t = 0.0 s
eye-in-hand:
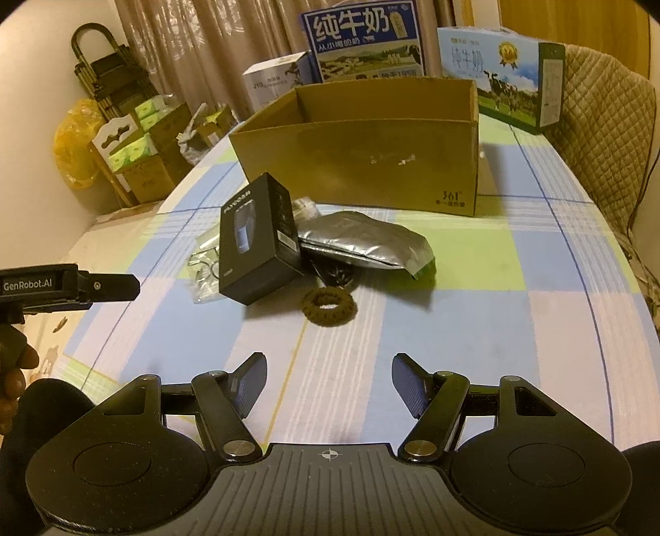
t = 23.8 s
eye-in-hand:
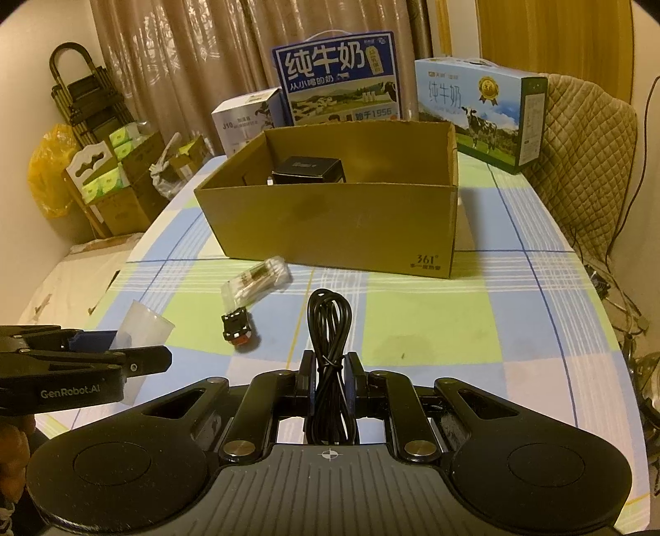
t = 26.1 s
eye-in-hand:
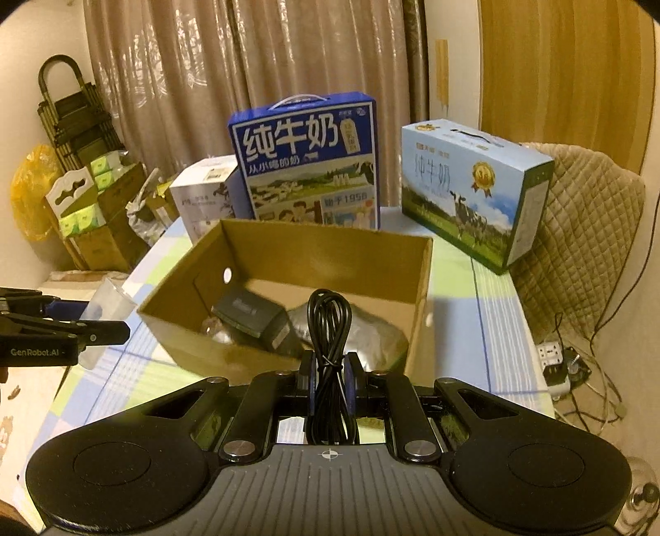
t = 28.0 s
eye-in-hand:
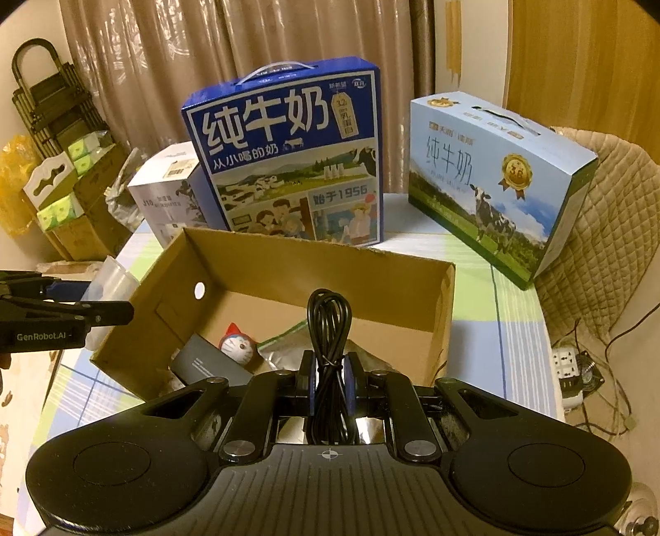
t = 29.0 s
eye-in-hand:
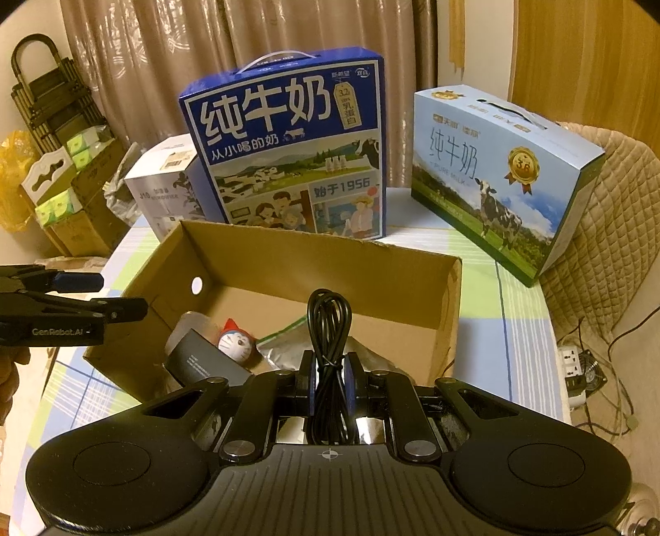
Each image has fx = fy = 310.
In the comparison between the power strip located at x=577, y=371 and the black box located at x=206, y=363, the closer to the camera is the black box.
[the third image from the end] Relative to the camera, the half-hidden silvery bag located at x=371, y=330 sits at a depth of 377 mm.
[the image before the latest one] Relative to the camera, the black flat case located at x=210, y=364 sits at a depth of 237 mm.
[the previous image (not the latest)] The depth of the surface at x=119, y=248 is 1075 mm.
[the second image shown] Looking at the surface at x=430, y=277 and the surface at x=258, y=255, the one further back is the surface at x=258, y=255.
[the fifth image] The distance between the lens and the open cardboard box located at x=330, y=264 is 329 mm.
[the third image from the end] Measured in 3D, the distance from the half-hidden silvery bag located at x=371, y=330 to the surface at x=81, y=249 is 1384 mm.
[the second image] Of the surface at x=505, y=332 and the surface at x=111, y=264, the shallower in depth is the surface at x=505, y=332.
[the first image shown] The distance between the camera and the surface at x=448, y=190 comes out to 339 mm.
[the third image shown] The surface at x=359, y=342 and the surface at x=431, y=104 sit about 1192 mm from each other.
